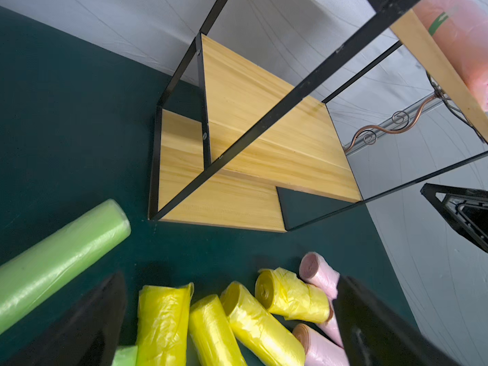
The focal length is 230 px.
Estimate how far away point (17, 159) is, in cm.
27.9
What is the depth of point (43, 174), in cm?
28.7
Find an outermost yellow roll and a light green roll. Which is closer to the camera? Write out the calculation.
Outermost yellow roll: pixel (259, 330), depth ≈ 30.7 cm
Light green roll: pixel (7, 293), depth ≈ 19.7 cm
Comparison: 19.7 < 30.7
Answer: light green roll
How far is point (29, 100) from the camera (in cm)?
31.6
